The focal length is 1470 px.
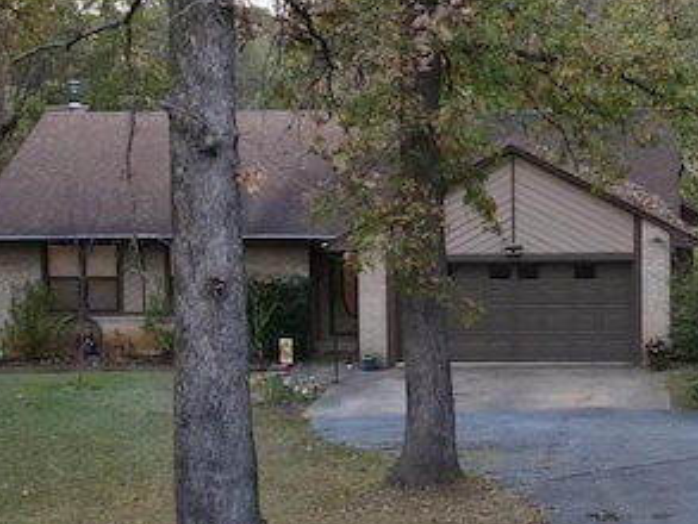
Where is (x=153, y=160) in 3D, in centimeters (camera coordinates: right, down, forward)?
(-453, -235, 3385)

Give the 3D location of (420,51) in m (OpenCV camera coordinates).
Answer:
(0.54, -1.61, 11.35)

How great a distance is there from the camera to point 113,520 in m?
14.3

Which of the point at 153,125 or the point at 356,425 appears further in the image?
the point at 153,125

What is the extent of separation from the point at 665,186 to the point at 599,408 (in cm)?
972

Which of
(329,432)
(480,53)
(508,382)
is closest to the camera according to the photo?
(480,53)

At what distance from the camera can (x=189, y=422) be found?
7.80 meters

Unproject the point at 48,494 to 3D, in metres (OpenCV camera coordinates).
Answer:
(-3.32, 2.57, 15.96)

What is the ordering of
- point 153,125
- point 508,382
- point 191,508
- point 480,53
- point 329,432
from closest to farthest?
point 191,508, point 480,53, point 329,432, point 508,382, point 153,125

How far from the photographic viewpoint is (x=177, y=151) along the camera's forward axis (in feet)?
25.7

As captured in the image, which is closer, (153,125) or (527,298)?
(527,298)

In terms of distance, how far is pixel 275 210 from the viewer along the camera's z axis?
32.2m

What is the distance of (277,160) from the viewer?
33.1 m

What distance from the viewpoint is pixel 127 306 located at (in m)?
31.8

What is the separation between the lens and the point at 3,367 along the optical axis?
3024 centimetres

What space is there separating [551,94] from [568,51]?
47 cm

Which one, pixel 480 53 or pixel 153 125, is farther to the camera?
pixel 153 125

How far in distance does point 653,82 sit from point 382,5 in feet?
12.3

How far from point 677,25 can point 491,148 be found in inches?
631

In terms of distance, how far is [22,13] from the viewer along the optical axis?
14390mm

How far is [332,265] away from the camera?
32.8m

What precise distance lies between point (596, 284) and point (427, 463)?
1514cm

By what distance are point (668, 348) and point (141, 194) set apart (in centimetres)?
1181
